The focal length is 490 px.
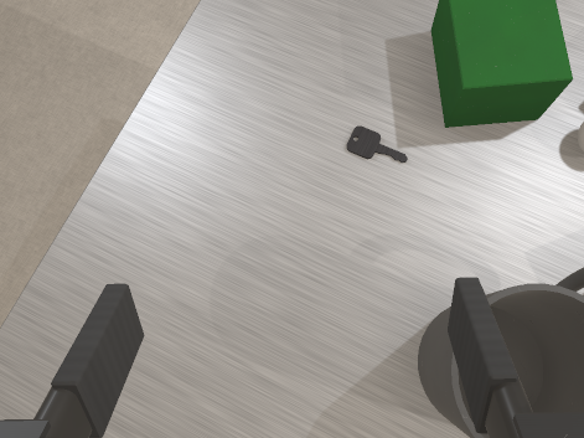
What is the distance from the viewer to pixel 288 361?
326 mm

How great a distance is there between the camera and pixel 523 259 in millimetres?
324

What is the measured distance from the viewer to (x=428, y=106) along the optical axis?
357mm

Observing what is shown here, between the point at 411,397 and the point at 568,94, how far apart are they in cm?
24.5

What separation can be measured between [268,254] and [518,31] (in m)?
0.219

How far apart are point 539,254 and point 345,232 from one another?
0.437 ft

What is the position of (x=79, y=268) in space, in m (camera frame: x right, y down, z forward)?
(-0.149, 0.035, 0.357)

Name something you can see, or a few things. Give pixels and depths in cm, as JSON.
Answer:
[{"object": "mug", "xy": [548, 354], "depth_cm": 29.3}, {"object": "key", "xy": [371, 145], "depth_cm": 35.2}, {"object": "box", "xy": [499, 47], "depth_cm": 29.9}]

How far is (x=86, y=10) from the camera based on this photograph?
1219 millimetres

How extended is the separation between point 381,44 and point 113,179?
0.227 meters

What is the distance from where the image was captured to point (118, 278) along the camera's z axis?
35.2cm

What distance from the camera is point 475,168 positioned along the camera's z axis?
34.2cm

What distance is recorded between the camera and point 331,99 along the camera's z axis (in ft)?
1.204

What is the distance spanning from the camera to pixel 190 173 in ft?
1.198

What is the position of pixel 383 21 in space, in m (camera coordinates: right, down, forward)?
(0.072, -0.154, 0.378)
